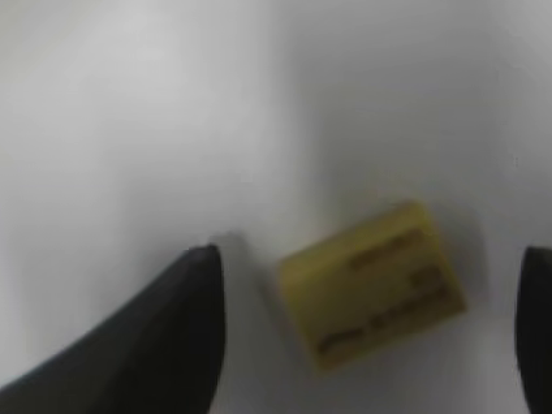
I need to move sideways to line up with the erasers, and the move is 0.1 centimeters to the right.
